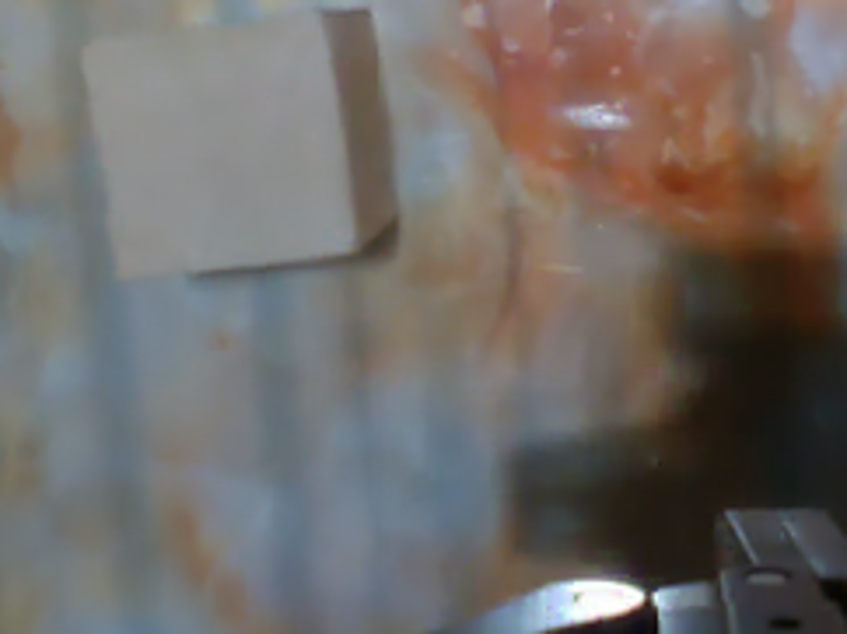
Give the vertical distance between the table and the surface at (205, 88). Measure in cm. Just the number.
6.0
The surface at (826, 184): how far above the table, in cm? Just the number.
0.0
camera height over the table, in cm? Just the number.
42.2
